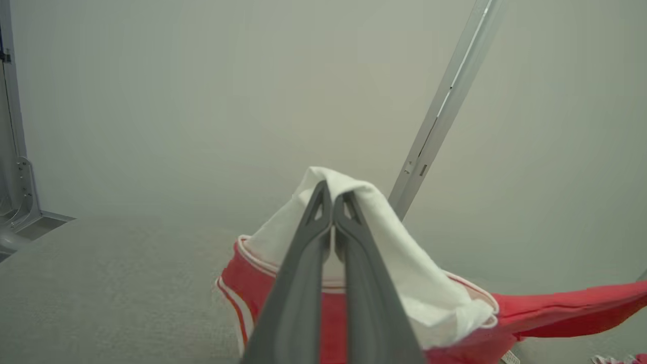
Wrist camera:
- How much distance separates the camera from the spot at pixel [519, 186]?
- approx. 69.7 cm
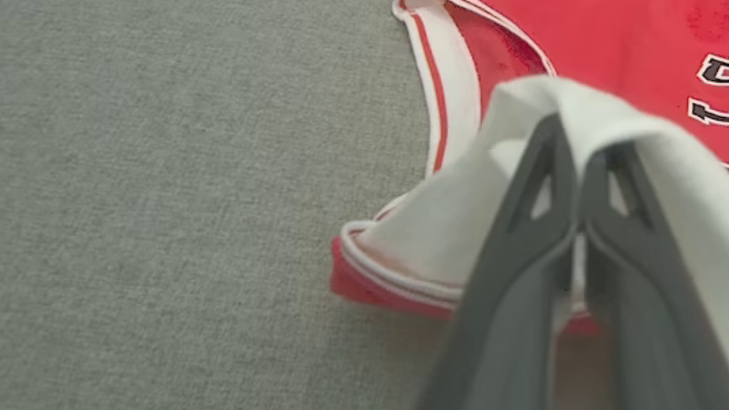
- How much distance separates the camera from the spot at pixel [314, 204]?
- approx. 25.7 cm
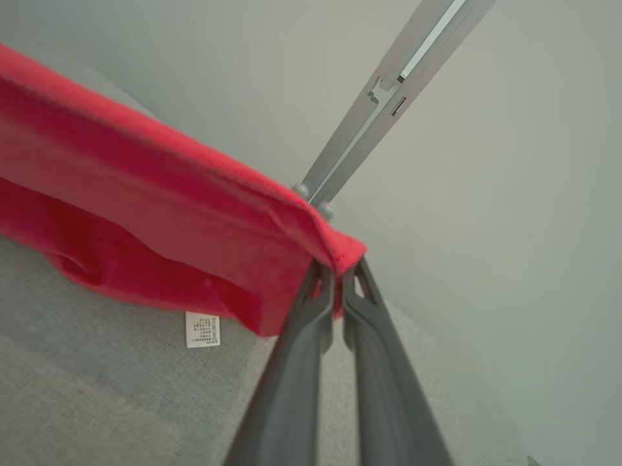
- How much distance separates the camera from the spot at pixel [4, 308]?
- approx. 22.0 cm
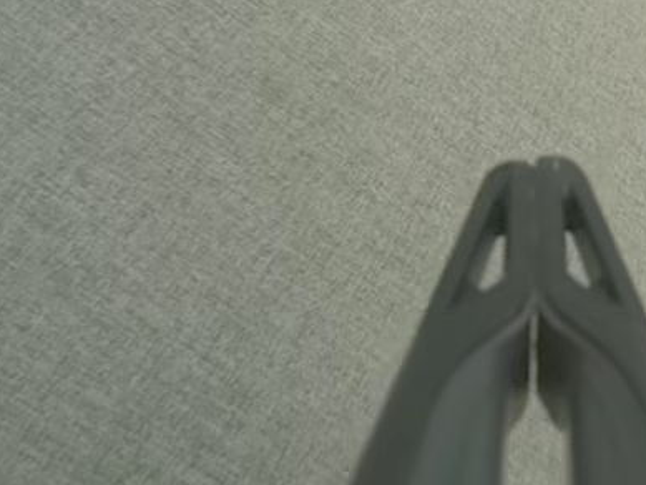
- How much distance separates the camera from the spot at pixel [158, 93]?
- approx. 20.4 cm
